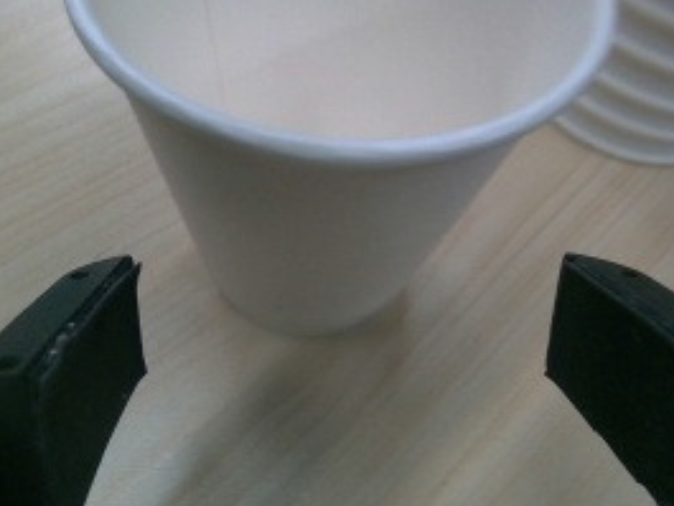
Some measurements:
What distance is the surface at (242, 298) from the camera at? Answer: 5.5 inches
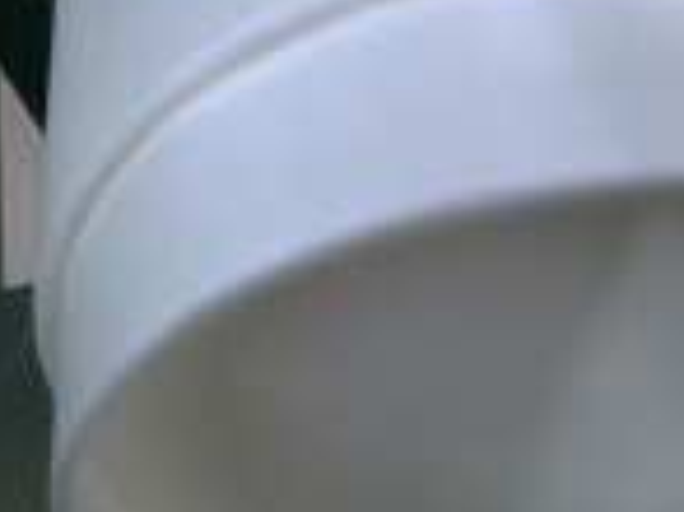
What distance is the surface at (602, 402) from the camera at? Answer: 2.7 inches
